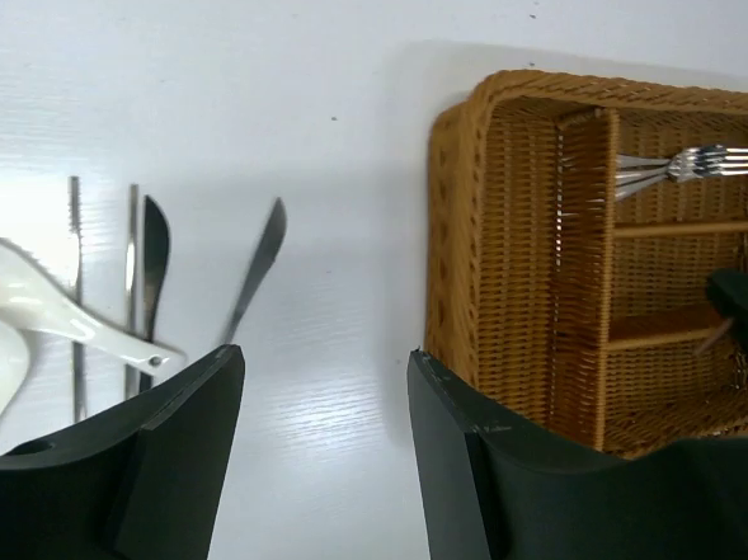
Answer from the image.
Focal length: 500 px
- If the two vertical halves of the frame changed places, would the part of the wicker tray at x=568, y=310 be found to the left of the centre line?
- yes
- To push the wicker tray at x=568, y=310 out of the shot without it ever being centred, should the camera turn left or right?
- left
